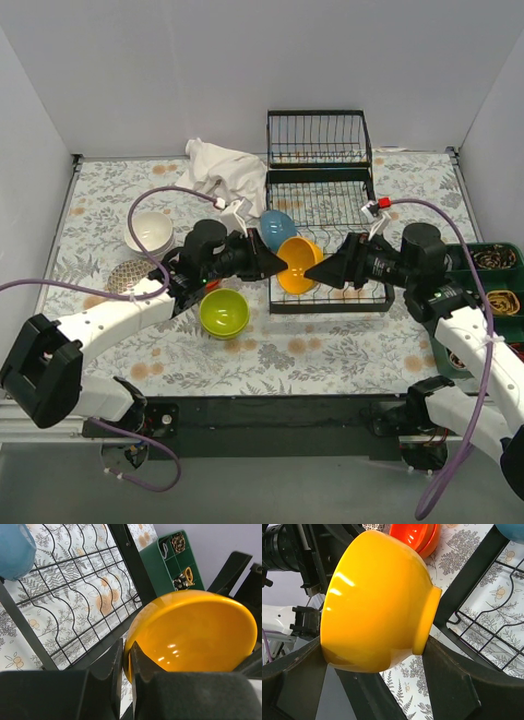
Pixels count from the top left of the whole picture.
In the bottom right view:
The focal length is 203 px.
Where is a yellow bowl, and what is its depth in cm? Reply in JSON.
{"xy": [374, 604], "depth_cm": 11.2}
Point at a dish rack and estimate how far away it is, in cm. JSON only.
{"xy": [470, 573], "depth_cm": 28.6}
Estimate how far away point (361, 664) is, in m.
0.124
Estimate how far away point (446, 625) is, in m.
0.351
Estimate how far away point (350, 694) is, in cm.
50.5
